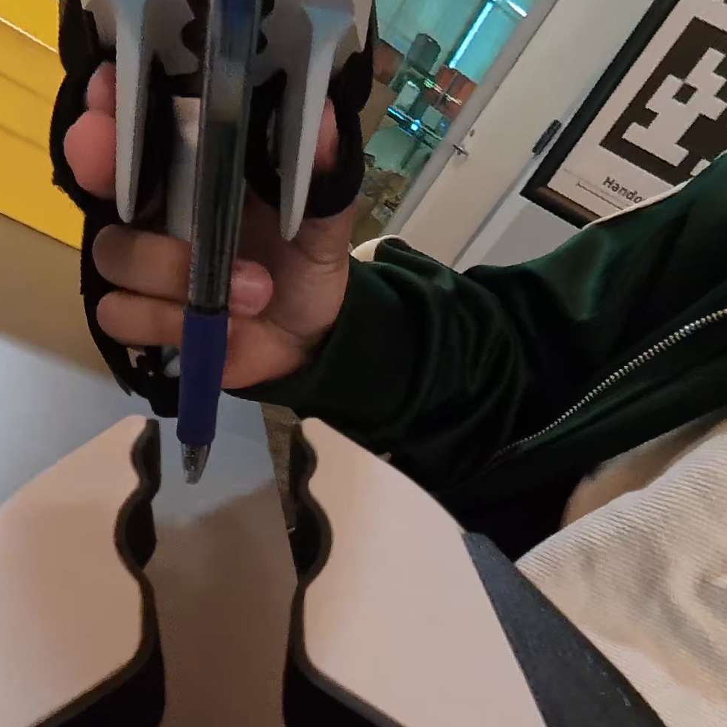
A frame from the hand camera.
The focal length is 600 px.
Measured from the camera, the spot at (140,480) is 9.5 cm away.
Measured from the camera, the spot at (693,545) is 27.8 cm away.
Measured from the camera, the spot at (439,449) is 36.5 cm away.
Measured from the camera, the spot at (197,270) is 12.2 cm away.
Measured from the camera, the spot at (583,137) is 93.1 cm away.
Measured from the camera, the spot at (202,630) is 19.8 cm away.
